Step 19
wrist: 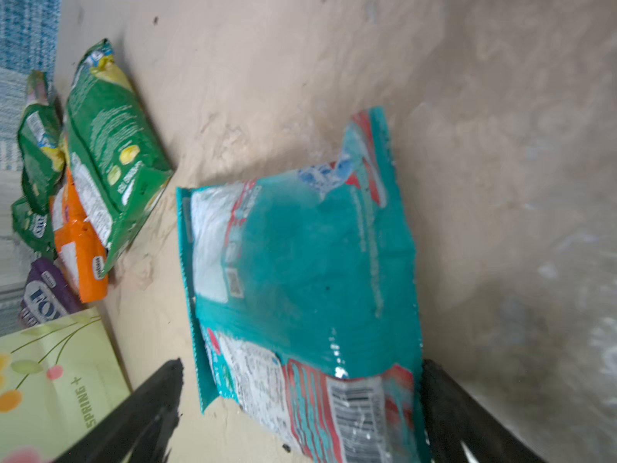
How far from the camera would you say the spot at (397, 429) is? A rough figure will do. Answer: 80 mm
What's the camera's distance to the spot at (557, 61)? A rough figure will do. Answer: 78 mm
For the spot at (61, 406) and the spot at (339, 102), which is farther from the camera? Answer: the spot at (61, 406)
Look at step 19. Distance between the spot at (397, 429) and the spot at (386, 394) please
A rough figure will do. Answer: 11 mm
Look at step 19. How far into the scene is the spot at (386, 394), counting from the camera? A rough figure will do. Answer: 79 mm
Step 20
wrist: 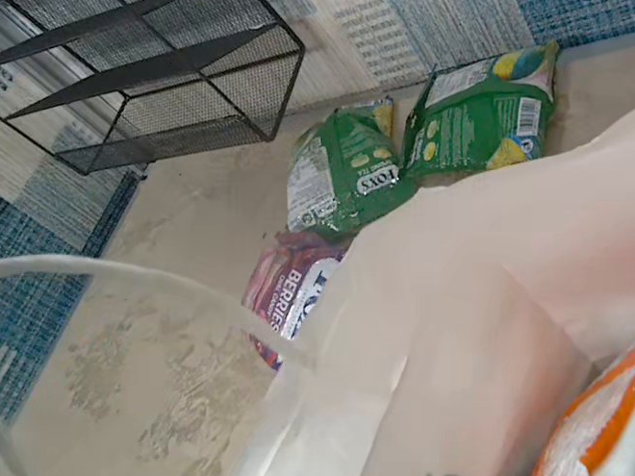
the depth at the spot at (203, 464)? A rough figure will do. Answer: 608 mm
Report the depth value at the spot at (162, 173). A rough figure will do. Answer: 947 mm
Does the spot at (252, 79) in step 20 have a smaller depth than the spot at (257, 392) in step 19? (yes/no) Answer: no
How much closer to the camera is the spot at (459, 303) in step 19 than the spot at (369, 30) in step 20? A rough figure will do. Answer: 601 mm
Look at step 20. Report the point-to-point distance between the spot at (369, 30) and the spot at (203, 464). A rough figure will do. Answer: 429 mm
